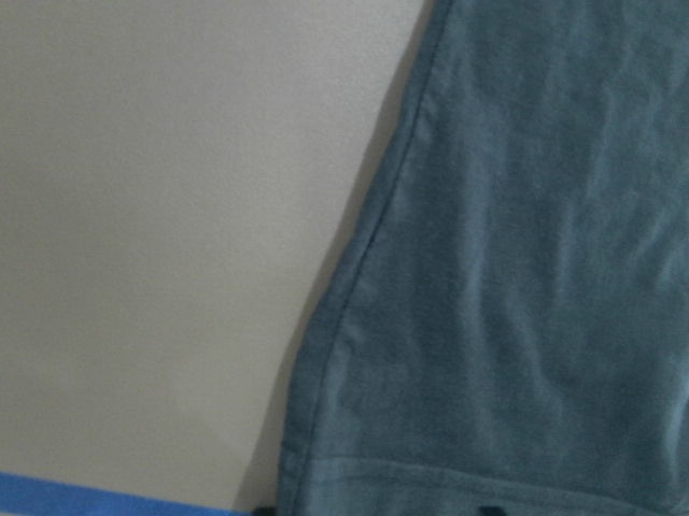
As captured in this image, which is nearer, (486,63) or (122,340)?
(122,340)

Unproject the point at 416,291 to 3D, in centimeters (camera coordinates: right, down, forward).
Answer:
(2.1, 0.9, 15.1)

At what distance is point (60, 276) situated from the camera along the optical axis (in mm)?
122

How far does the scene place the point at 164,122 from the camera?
12.6 cm

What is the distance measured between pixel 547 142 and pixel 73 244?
141 mm

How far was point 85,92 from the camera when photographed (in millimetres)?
119

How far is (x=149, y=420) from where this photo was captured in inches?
5.18

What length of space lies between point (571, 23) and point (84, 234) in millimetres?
157

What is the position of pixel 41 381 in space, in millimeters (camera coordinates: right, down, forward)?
(-74, 30, 123)

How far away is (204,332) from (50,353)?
0.037 meters

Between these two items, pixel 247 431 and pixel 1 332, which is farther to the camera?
pixel 247 431

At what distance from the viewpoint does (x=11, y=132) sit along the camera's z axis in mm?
115

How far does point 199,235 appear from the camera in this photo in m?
0.131

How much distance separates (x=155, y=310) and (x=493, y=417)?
111 mm

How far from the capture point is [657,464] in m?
0.191

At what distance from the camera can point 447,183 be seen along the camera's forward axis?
15.0 centimetres

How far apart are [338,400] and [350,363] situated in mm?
11

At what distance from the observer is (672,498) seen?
19.7cm

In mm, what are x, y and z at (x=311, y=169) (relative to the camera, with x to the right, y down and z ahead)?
(-9, -25, 139)

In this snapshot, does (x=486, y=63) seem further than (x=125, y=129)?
Yes

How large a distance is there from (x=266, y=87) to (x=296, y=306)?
0.060m
